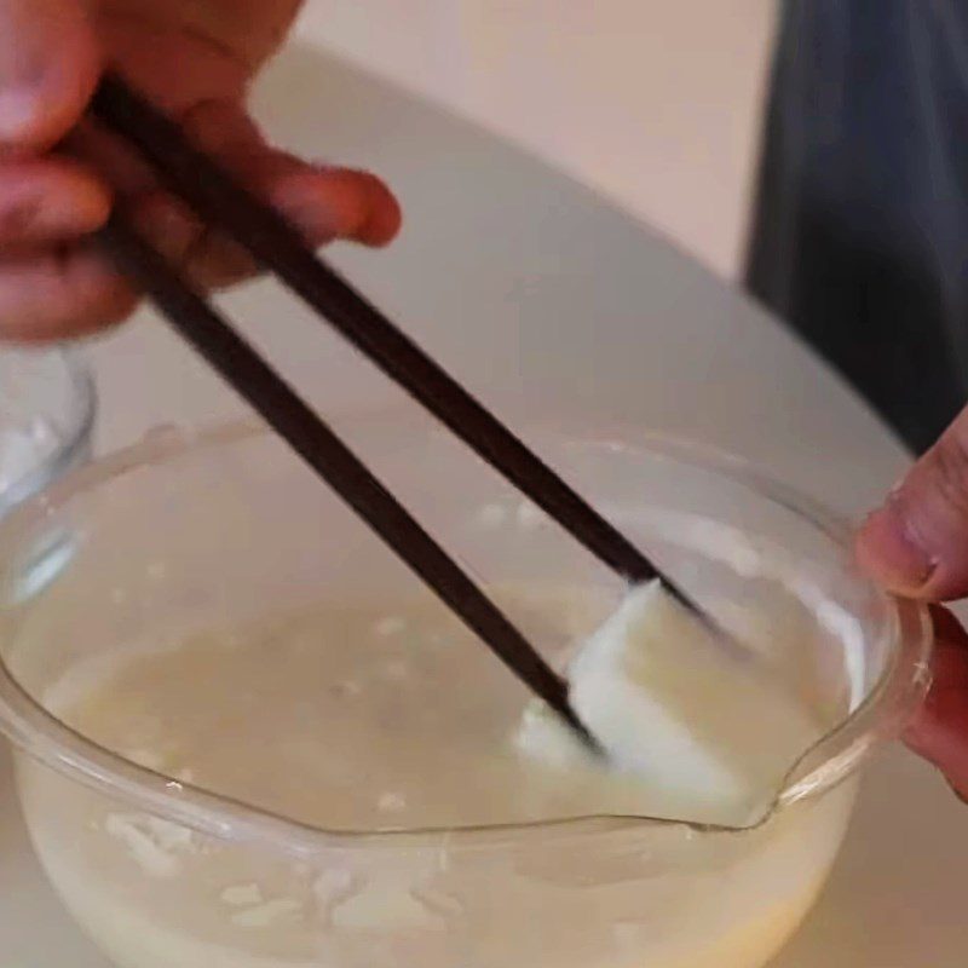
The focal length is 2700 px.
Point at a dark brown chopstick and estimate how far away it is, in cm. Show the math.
Position in the image: (363, 324)
Edge pixels: (102, 87), (707, 620)
Apparent size = sqrt((707 - 102)**2 + (620 - 87)**2) = 806 px
Actual size ~ 15.0 cm
Distance = focal length * actual size / apparent size = 2700 * 15.0 / 806 = 50.2 cm
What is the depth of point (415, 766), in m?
0.496
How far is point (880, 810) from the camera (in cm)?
54.1
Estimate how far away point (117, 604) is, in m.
0.552
